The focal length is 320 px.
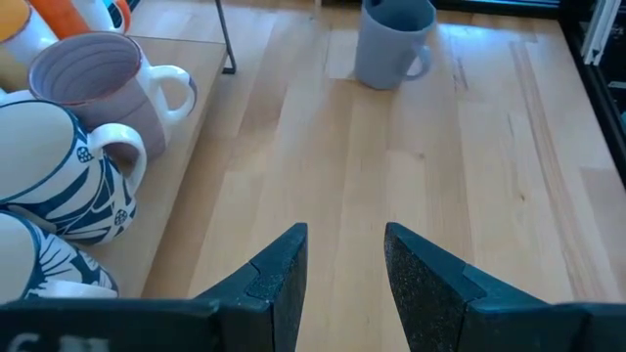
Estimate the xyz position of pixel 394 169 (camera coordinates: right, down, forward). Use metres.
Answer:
(0.094, -0.011, 0.380)

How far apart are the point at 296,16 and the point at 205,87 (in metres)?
0.238

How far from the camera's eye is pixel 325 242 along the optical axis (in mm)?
334

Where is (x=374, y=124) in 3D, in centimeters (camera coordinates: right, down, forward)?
(7.6, -7.1, 41.3)

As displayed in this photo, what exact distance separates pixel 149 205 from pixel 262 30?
0.341 meters

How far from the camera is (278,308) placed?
61mm

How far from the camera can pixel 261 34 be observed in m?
0.502

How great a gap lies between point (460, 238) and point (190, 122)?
32.3cm

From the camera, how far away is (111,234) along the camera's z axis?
0.278 m

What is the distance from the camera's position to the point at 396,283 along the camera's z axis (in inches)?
3.64

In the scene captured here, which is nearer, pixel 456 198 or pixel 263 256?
pixel 263 256

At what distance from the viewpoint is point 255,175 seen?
14.76 inches

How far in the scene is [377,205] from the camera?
356mm

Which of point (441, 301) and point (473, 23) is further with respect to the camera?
point (473, 23)

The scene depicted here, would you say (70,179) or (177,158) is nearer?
(70,179)

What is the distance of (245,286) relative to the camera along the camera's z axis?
63mm

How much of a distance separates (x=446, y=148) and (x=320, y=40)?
25.8cm
